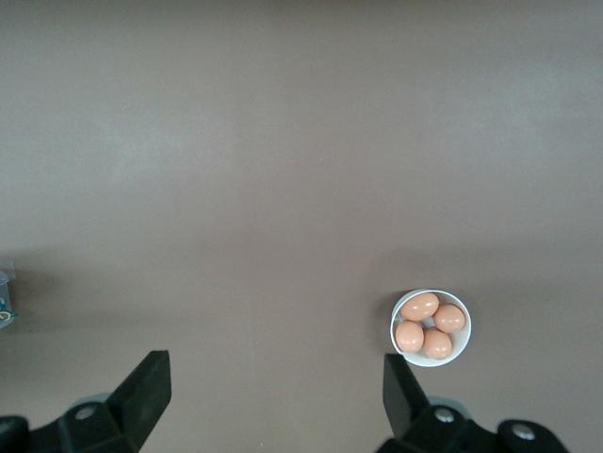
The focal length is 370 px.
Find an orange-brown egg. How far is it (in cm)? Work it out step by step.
Location: (438, 344)
Edges: (438, 329), (438, 359)
Apparent span = 359 − 329 = 30 px
Physical span ≈ 4.2 cm
Distance = focal length × physical span / apparent span = 370 × 4.2 / 30 = 51.8 cm
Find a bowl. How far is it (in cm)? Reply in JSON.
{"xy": [459, 339], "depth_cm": 54.8}
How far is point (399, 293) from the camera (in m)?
0.58
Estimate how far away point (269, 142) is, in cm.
55.1
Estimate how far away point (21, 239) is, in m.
0.58
